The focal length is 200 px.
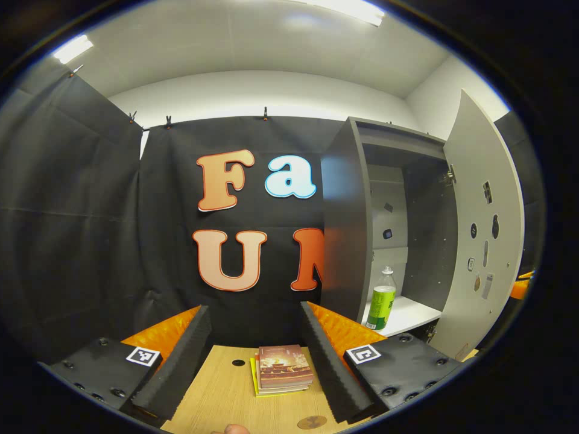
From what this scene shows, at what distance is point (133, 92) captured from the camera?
1188 mm

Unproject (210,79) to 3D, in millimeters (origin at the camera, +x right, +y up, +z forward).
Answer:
(-611, 1399, 1178)

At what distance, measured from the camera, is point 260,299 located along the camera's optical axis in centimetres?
77.5

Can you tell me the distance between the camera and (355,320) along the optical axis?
0.381 metres

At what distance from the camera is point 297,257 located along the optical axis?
808 mm

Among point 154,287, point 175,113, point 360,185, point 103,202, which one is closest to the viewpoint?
point 360,185

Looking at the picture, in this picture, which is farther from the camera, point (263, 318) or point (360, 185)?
point (263, 318)

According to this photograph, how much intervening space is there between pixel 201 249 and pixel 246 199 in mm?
331

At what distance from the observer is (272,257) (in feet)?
2.636

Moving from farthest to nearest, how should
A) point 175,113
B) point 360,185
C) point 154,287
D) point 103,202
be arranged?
point 175,113
point 154,287
point 103,202
point 360,185

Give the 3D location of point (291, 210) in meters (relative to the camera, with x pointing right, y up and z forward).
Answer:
(0.008, 0.034, 0.845)

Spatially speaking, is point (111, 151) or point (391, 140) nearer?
point (391, 140)

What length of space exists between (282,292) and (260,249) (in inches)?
9.27

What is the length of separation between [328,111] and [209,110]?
0.804 meters

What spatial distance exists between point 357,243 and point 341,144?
0.312 m

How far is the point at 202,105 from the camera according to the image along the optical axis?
1.017 m

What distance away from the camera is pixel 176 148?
852 mm

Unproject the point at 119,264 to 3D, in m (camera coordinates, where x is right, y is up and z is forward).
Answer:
(-0.683, -0.227, 0.538)

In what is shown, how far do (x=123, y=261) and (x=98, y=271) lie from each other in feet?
0.552

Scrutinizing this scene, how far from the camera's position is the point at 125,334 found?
417 mm

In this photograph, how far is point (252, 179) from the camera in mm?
859

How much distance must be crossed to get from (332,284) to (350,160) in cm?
43.4

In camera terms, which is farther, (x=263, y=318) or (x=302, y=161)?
(x=302, y=161)
